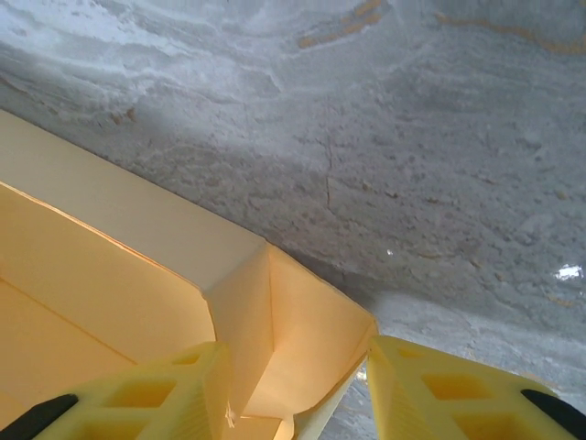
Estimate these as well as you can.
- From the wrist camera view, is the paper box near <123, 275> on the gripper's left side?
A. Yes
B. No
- A
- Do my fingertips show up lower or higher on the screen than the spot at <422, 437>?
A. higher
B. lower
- A
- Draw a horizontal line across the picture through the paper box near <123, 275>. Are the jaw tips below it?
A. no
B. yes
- B
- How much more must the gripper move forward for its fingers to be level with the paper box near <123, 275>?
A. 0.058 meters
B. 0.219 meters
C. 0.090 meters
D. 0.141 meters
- A
